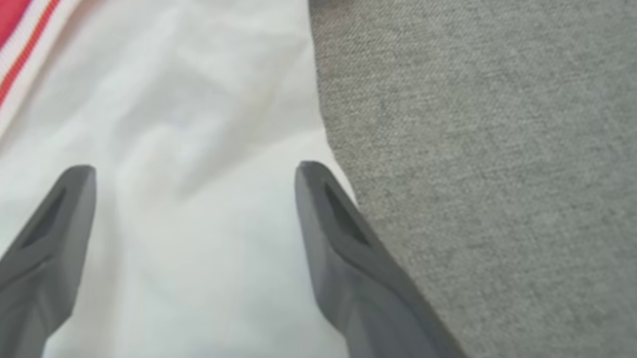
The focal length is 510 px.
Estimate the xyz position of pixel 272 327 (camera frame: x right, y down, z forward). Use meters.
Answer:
(-0.009, 0.030, 0.102)

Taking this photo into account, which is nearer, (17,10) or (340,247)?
(340,247)

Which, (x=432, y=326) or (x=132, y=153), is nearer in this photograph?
(x=432, y=326)

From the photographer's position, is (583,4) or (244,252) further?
(583,4)

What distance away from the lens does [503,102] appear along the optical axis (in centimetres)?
12.7

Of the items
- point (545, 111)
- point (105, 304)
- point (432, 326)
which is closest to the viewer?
point (432, 326)

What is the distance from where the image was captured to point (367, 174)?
117 mm

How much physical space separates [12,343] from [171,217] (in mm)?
48

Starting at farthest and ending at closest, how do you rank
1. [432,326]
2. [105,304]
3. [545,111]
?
[545,111], [105,304], [432,326]

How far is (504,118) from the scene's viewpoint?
125 millimetres

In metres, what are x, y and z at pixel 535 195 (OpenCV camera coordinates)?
(0.044, 0.003, 0.115)

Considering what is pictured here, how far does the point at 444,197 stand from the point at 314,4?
0.067 meters

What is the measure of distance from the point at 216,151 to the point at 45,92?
46 mm

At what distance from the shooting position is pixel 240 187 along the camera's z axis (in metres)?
0.116

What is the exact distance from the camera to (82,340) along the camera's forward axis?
98mm

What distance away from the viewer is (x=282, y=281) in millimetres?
107

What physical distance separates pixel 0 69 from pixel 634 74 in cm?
15.2

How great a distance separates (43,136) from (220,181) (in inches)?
1.80

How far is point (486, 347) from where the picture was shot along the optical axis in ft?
0.330

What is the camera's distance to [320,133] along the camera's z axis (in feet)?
0.406

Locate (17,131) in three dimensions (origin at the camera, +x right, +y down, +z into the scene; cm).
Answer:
(-7.3, -1.2, 11.3)

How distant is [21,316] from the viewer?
6.9cm

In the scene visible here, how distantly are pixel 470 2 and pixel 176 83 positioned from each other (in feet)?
0.271
